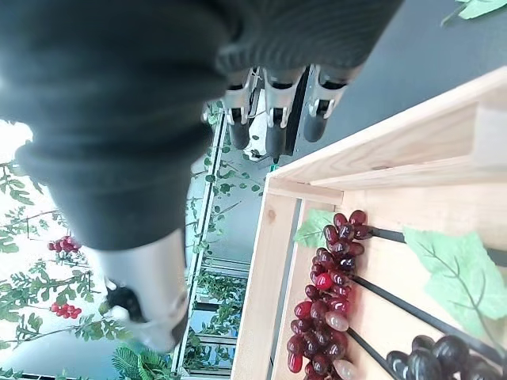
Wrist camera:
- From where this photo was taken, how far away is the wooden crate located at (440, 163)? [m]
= 0.168
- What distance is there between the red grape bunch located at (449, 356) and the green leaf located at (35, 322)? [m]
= 1.368
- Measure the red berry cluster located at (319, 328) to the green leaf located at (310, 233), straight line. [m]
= 0.143
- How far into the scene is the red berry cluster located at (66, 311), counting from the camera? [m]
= 1.046
